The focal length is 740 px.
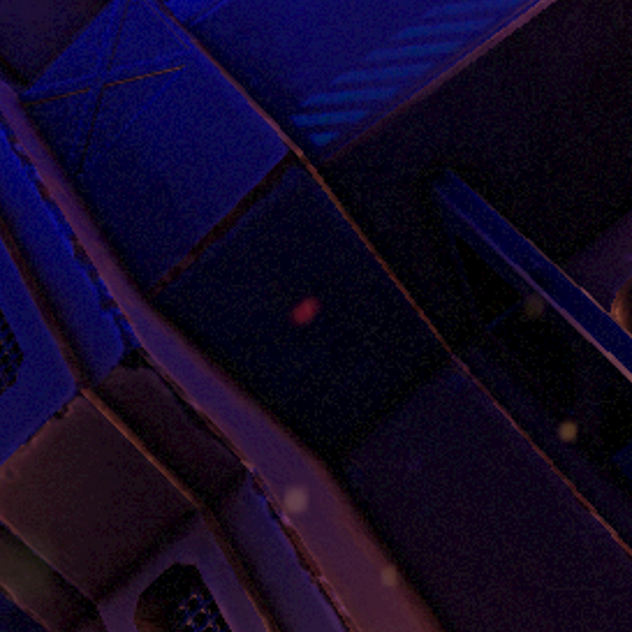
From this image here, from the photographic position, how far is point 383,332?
62.2 inches

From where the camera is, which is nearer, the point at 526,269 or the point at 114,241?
the point at 526,269

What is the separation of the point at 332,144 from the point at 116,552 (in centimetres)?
86

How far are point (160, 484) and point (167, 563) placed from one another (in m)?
0.11

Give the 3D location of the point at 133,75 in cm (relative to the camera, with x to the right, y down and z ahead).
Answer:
(-34, -46, 170)

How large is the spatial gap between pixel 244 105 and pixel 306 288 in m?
0.34

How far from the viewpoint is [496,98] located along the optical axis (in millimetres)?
1581

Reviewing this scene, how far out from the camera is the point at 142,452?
1101 millimetres

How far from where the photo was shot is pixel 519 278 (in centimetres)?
139

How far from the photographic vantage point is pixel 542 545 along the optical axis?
1.35m

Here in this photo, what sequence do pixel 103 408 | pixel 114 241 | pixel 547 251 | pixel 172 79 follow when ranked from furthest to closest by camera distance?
1. pixel 547 251
2. pixel 172 79
3. pixel 114 241
4. pixel 103 408

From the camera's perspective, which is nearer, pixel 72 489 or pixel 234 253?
pixel 72 489

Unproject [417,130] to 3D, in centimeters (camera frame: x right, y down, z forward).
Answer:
(21, -35, 155)

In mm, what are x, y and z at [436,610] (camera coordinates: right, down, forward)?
(240, 594, 1406)

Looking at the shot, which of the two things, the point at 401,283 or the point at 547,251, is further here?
the point at 547,251

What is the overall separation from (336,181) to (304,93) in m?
0.23

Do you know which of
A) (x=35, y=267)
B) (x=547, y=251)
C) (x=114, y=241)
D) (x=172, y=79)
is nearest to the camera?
(x=35, y=267)

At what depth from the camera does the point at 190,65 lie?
1.62 m

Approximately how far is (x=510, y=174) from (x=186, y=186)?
0.69 m

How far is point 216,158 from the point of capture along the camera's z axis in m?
1.46

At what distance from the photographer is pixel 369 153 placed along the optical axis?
1540 millimetres

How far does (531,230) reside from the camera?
175 centimetres

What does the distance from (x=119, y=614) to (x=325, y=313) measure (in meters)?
0.69
